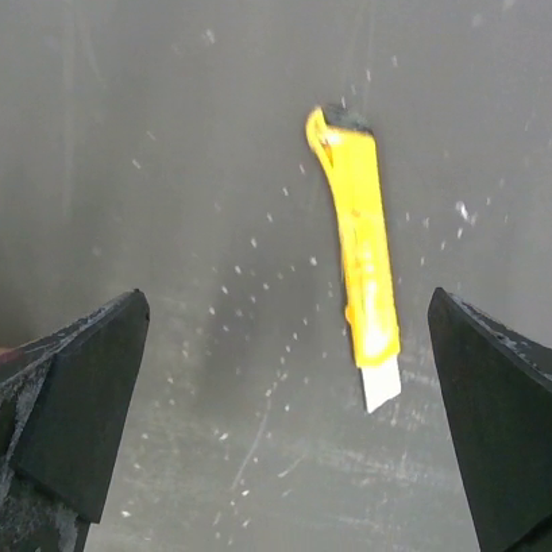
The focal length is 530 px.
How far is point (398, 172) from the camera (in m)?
0.274
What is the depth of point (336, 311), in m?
0.264
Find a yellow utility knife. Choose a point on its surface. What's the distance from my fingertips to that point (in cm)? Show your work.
Where the fingertips would meet: pixel (287, 304), depth ≈ 14.9 cm
Yellow utility knife: pixel (342, 139), depth ≈ 26.4 cm
Forward = object depth − fingertip depth = 26.4 − 14.9 = 11.5 cm
Right of the fingertips ≈ 2.4 cm
Down from the fingertips ≈ -6.7 cm
Straight-line distance = √(forward² + right² + down²) = √(11.5² + 2.4² + (-6.7)²) = 13.5 cm
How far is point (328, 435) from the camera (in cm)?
25.6
